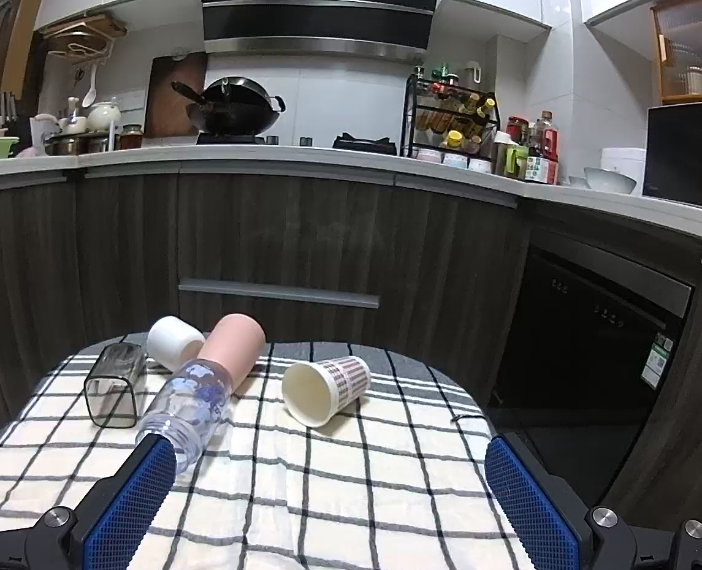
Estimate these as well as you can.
The straight-line distance between the white cup @ (173, 339) and the paper cup @ (324, 391) is 8.2 inches.
The distance from the camera to the pink cup @ (236, 351) is 16.7 inches.
With the checked cloth @ (324, 520) set to zero depth, the white cup @ (173, 339) sits at 6.6 inches.
